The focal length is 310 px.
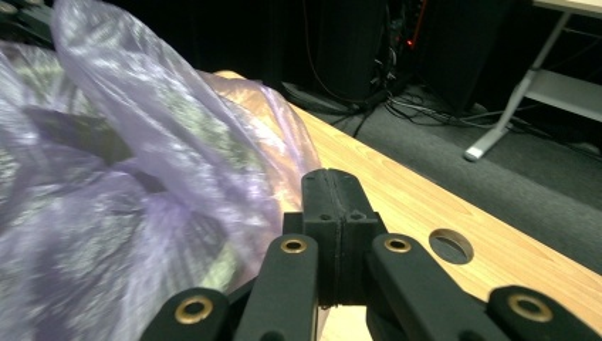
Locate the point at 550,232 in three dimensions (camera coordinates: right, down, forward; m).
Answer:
(1.007, 0.244, 1.228)

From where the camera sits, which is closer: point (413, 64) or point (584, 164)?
point (584, 164)

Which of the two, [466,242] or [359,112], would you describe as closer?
[466,242]

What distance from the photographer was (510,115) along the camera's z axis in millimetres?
1648

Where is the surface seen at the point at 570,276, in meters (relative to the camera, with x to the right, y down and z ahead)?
(0.293, 0.113, 0.331)

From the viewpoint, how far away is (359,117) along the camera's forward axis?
1.806 m

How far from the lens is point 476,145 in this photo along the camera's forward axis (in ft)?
5.255

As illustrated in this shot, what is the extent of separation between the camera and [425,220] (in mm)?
378

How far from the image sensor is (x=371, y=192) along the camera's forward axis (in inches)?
16.10

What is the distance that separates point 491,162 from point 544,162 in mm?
290

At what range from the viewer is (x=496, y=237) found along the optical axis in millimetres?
365

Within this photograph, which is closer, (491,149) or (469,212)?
(469,212)

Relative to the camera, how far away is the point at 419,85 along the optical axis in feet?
6.734

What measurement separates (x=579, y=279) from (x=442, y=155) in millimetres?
1328

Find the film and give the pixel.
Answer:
[163, 157]

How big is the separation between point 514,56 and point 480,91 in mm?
216

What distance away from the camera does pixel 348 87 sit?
5.433 feet

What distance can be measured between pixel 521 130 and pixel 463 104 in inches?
18.40
